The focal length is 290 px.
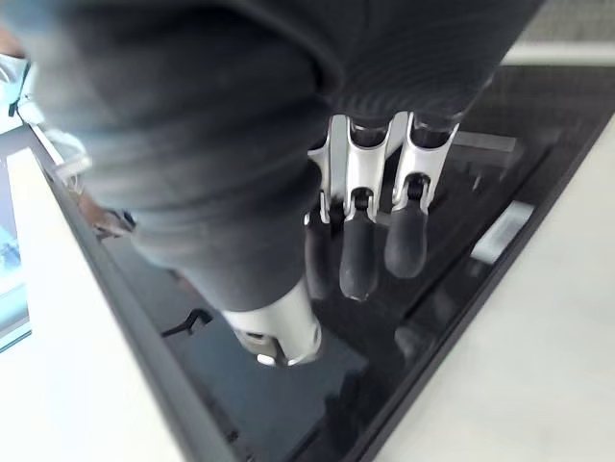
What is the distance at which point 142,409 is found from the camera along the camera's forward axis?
0.392 feet

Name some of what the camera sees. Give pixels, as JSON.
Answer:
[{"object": "dishwasher door", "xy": [239, 405]}]

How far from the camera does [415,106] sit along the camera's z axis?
0.075 meters

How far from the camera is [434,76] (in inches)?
2.59

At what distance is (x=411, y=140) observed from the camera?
0.392ft

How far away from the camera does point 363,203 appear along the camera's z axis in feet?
0.459

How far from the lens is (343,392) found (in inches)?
5.56

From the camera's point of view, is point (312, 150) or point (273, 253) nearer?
point (273, 253)

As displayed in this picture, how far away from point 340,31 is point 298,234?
40mm

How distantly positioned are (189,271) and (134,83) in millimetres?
37

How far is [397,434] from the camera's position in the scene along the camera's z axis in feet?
0.406

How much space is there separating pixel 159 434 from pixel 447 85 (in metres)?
0.148

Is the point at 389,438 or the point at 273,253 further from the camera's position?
the point at 389,438

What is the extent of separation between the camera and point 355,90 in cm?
6.6

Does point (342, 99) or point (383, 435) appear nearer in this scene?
point (342, 99)

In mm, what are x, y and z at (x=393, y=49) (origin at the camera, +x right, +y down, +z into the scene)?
(18, -38, 57)

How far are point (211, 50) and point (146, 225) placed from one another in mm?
34

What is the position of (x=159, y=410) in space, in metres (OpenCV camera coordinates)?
(-0.058, 0.068, 0.119)
